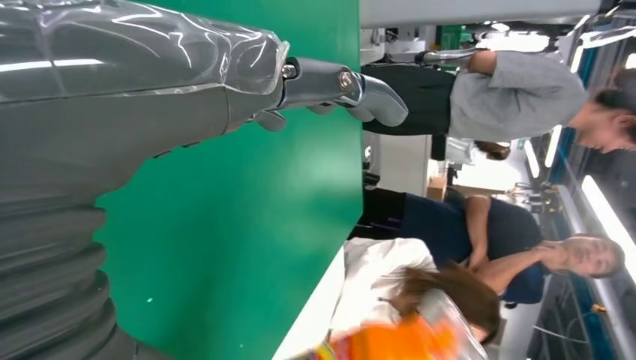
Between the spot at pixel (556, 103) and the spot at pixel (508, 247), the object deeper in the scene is the spot at pixel (508, 247).
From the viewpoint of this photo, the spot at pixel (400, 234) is 129.6 cm away.
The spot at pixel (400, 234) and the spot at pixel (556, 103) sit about 68.0 cm from each other.
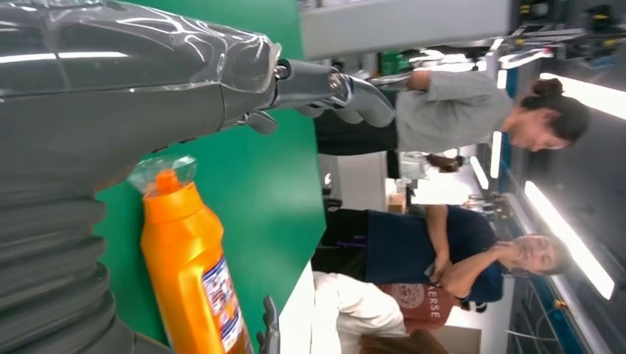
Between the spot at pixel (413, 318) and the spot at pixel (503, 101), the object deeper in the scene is the spot at pixel (413, 318).
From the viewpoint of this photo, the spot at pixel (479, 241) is 123.4 cm away.
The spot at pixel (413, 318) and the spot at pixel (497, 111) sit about 119.1 cm from each other.
